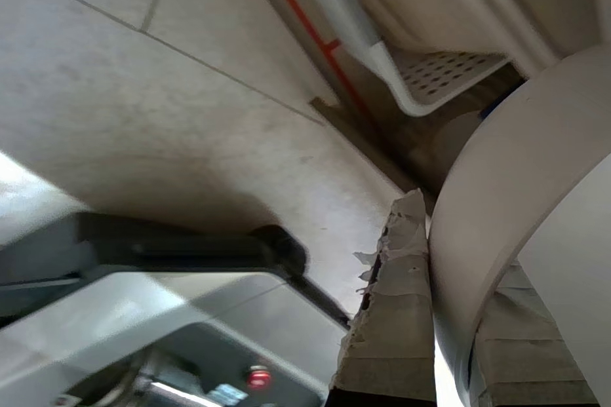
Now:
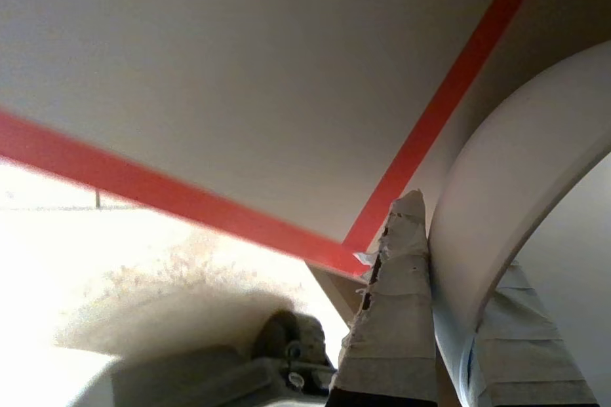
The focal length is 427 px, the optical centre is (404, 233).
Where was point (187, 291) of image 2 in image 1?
[187, 164]
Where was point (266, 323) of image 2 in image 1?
[248, 234]
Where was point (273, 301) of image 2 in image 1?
[263, 215]
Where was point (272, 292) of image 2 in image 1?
[266, 204]
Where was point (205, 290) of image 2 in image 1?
[204, 171]
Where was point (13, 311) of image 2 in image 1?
[2, 101]
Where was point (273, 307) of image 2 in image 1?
[260, 221]
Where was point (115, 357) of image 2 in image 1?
[83, 206]
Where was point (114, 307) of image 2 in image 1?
[108, 146]
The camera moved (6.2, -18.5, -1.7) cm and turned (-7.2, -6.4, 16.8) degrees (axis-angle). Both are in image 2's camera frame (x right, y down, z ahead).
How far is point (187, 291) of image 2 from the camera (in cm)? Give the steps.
In image 1: (187, 164)
Lens distortion: small
Corrected for the turn = (187, 164) rotated by (7.2, 6.4, -16.8) degrees = (222, 171)
Parallax in y = 171 - 291 = -120 px
Pixels from centre = 171 - 233 = -62 px
Depth = (focal length * move down - pixels from centre * move ahead) / parallax = (427 * (-18.5) - (-62) * (-1.7)) / (-120) = (-7899.5 - 105.4) / (-120) = -8004.9 / (-120) = 66.7 cm
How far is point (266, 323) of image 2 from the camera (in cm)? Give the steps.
In image 1: (248, 234)
Lens distortion: small
Corrected for the turn = (248, 234) rotated by (7.2, 6.4, -16.8) degrees = (298, 219)
Parallax in y = 219 - 323 = -104 px
Pixels from centre = 219 - 233 = -14 px
Depth = (focal length * move down - pixels from centre * move ahead) / parallax = (427 * (-18.5) - (-14) * (-1.7)) / (-104) = (-7899.5 - 23.8) / (-104) = -7923.3 / (-104) = 76.2 cm
